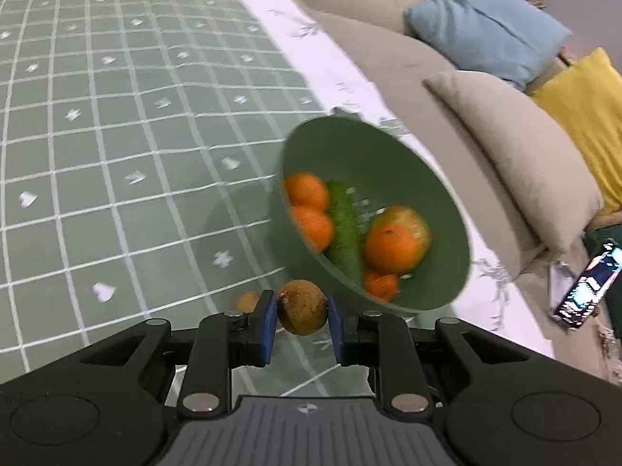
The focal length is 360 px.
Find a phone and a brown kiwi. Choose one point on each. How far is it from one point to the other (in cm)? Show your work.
Phone: at (590, 283), depth ~ 42.3 cm
Brown kiwi: at (302, 306), depth ~ 14.5 cm
Difference in the image plane ~ 45.6 cm
Depth difference = 42.3 - 14.5 = 27.8 cm
Total distance = sqrt(difference in the image plane**2 + depth difference**2) = sqrt(45.6**2 + 27.8**2) = 53.4 cm
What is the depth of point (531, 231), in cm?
58.3
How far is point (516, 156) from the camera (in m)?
0.561
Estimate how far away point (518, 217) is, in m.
0.575
